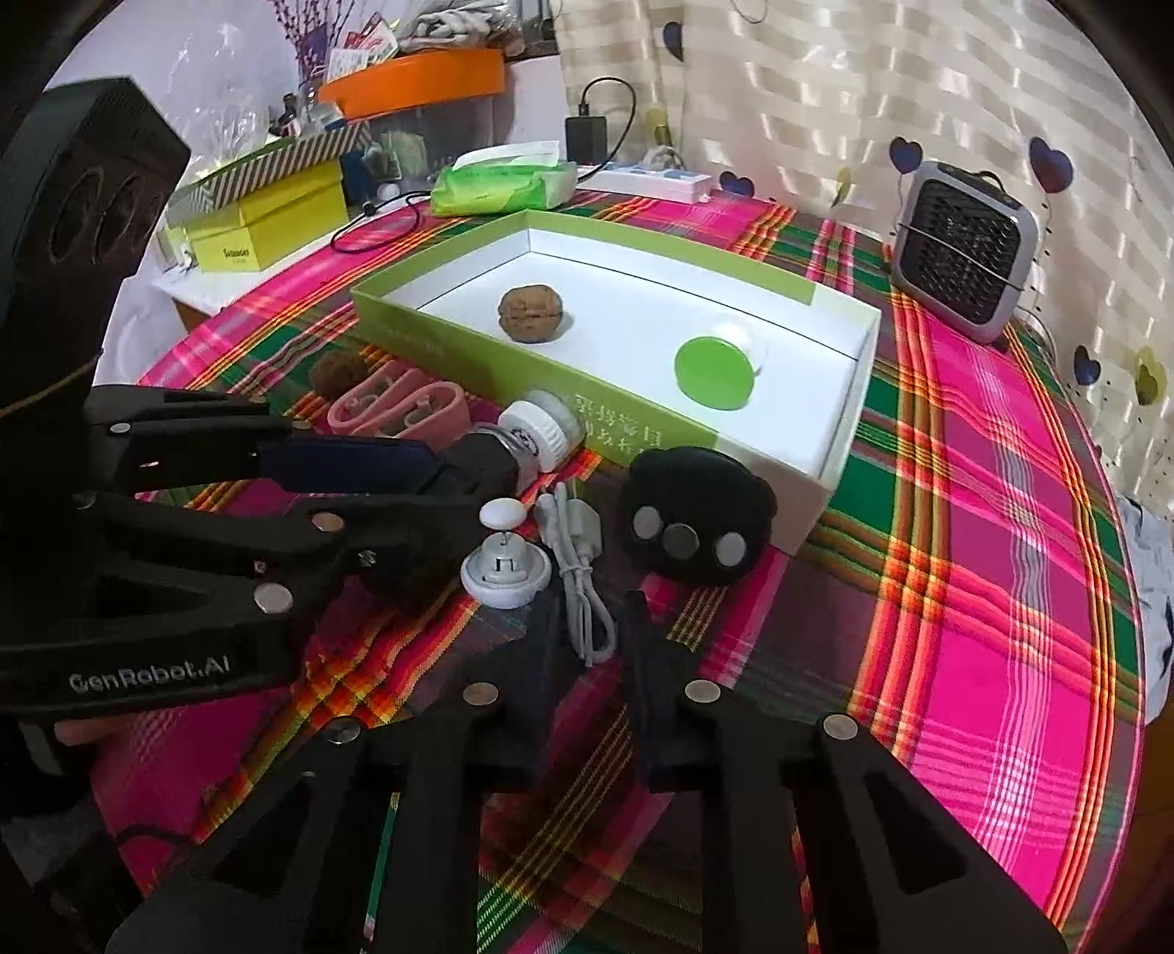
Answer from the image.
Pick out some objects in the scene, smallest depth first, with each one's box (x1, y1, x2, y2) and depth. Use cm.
- black oval device: [619, 447, 777, 586], 12.7 cm
- green round lid: [674, 337, 755, 410], 17.1 cm
- brown walnut: [309, 349, 370, 401], 18.1 cm
- pink plastic object: [327, 360, 429, 435], 18.8 cm
- brown walnut: [498, 285, 563, 343], 19.9 cm
- green shallow box: [352, 211, 880, 555], 24.8 cm
- yellow box: [186, 159, 348, 272], 33.3 cm
- green tissue pack: [431, 161, 577, 216], 35.8 cm
- black power adapter: [564, 106, 608, 167], 41.0 cm

